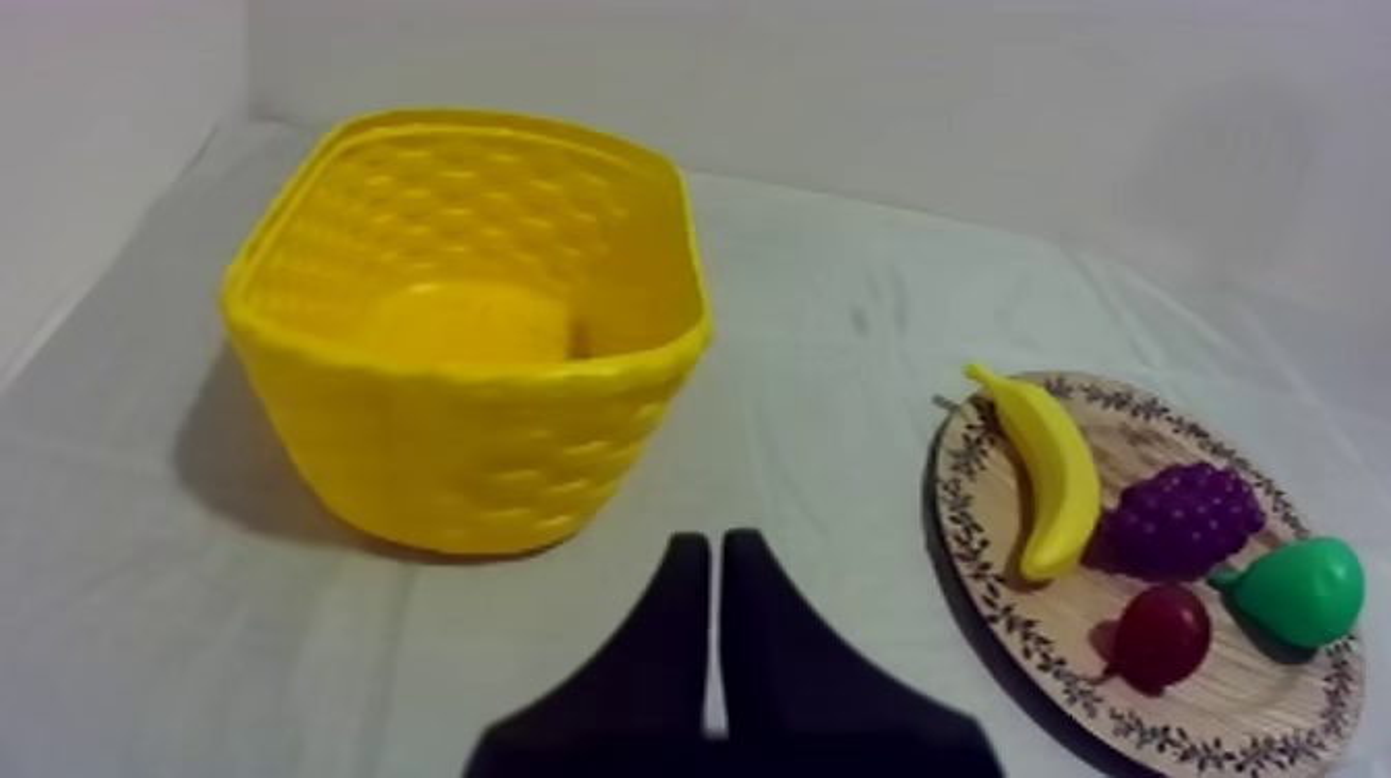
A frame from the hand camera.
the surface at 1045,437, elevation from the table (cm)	3
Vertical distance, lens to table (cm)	28
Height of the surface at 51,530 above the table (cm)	0
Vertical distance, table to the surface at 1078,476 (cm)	4
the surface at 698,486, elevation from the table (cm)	0
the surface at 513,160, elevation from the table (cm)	9
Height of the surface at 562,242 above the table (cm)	4
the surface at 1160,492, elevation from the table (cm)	5
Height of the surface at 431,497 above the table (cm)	5
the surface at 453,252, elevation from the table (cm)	3
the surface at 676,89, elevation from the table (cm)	7
